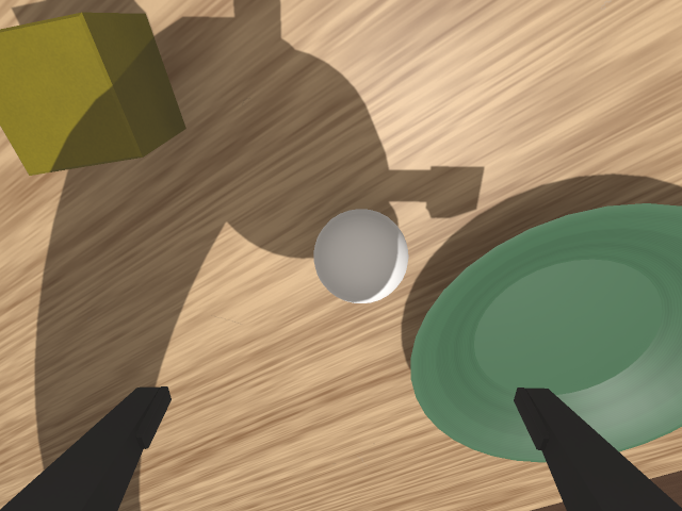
The block at <84, 92> further away than the ball at <360, 256>?
no
depth check: the plate at <561, 332> vs the surface at <221, 487>, which is farther
Reply in plain English.
The surface at <221, 487> is the more distant one.
Which is the closer of the two, the surface at <428, 46> or the surface at <520, 491>? Reply in plain English.
The surface at <428, 46>, by the look of it.
Checking: how far is the surface at <436, 144> from my camera right now (millimeters)? Reply in plain English.
That's 165 mm.
Which is at a greater distance from the camera, the surface at <153, 200> or the surface at <199, 472>? Reply in plain English.
The surface at <199, 472>, by depth.
need distance the plate at <561, 332> to the block at <84, 92>
Give it in millimeters. Reply in plain English.
I'd say 229 mm.
Can you measure the ball at <360, 256> to the surface at <153, 200> (millimeters)? Reply in plain English.
My estimate is 100 mm.
